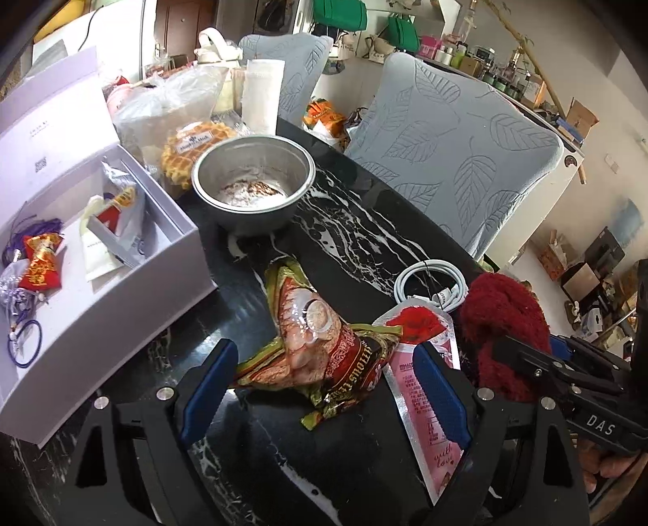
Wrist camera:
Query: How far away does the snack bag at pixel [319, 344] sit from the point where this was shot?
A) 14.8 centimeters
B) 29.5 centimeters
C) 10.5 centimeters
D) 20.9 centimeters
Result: C)
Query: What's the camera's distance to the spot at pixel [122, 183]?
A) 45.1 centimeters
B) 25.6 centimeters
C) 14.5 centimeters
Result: C)
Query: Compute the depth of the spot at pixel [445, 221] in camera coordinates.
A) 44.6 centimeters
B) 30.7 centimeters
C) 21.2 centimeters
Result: A)
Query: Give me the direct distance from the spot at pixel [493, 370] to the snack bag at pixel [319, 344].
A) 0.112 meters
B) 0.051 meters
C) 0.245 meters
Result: A)
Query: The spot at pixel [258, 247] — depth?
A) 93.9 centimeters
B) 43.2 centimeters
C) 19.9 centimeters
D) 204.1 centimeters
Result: C)
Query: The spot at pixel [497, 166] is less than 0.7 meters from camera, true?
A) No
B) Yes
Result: B)
